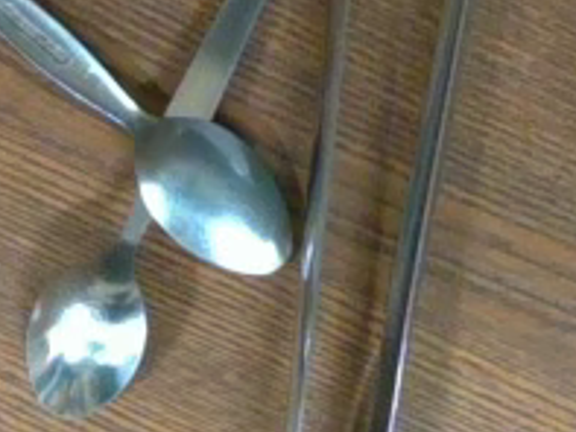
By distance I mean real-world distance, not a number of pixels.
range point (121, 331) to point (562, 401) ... 10.9 centimeters
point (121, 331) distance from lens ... 22.5 centimeters
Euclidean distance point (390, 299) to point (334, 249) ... 1.8 centimeters
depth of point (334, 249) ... 23.4 centimeters
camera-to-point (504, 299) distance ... 23.6 centimeters
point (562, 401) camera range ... 23.6 centimeters
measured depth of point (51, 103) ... 23.0 centimeters
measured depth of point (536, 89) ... 23.6 centimeters
